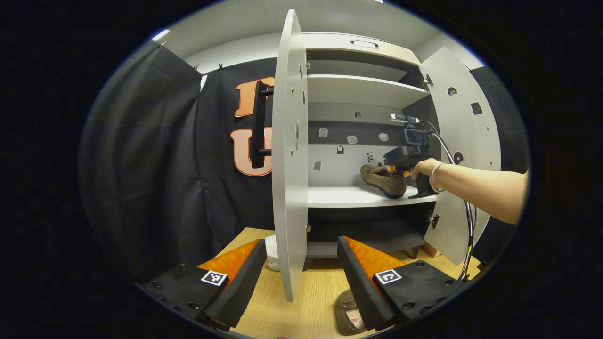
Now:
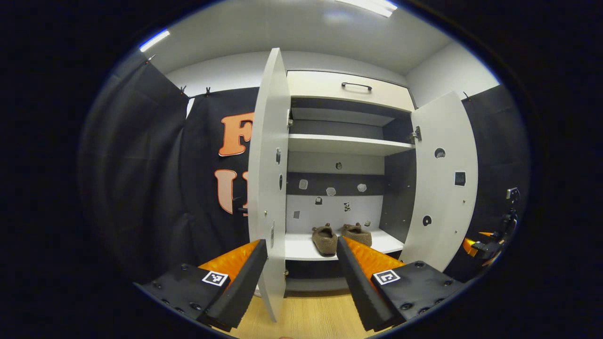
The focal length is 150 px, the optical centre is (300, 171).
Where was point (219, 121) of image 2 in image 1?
[234, 88]
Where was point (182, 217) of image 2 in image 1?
[195, 184]
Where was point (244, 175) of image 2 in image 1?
[263, 130]
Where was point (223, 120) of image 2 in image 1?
[238, 87]
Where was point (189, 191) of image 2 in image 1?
[204, 156]
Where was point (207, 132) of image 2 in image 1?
[222, 99]
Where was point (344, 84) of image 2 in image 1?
[352, 40]
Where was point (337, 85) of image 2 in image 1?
[346, 41]
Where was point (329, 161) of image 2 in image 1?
[348, 110]
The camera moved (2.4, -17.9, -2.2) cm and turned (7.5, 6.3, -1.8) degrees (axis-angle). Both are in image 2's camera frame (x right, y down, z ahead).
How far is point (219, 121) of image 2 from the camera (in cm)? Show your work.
Same point in image 1: (234, 88)
Lens distortion: too large to triangulate
Estimated depth: about 93.3 cm
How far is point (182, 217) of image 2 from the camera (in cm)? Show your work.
Same point in image 1: (195, 184)
Lens distortion: too large to triangulate
Estimated depth: about 71.6 cm
